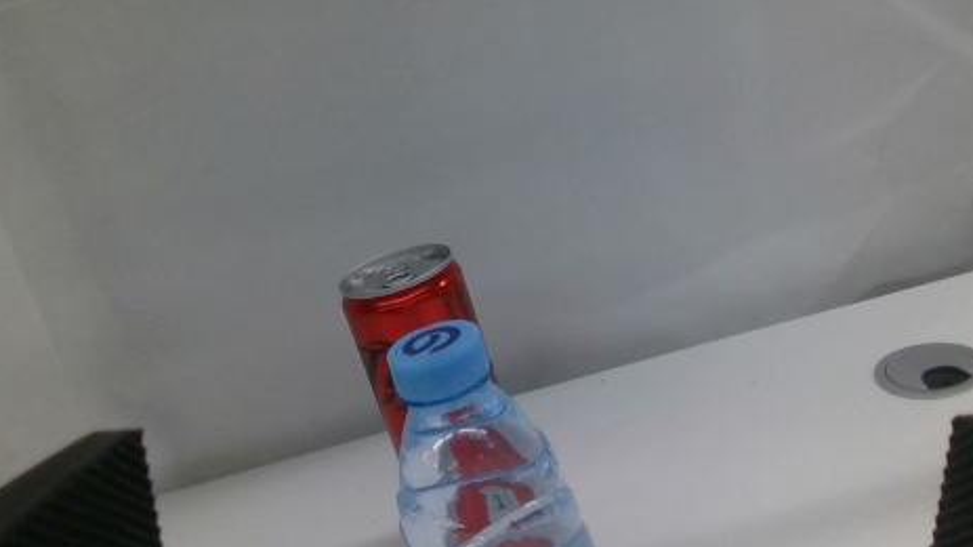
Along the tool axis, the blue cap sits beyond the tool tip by 0.164 m.
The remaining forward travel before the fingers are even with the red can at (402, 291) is 0.281 m.
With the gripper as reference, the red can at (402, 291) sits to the left.
